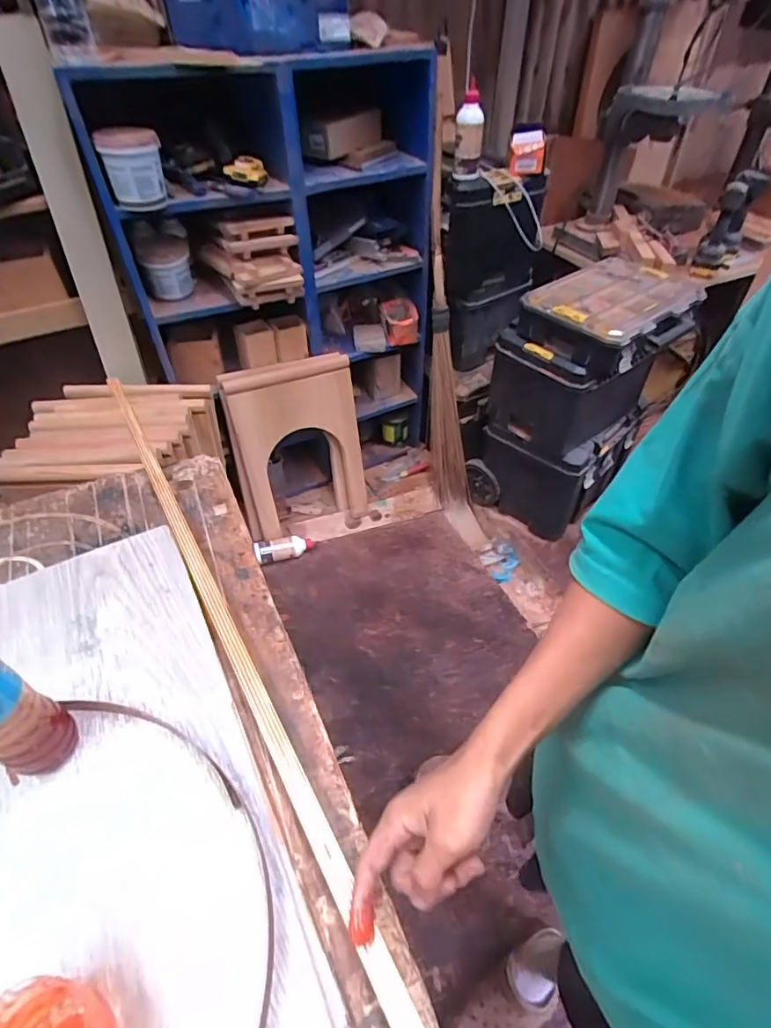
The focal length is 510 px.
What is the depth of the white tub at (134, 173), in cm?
109.1
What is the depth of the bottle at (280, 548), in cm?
169.2
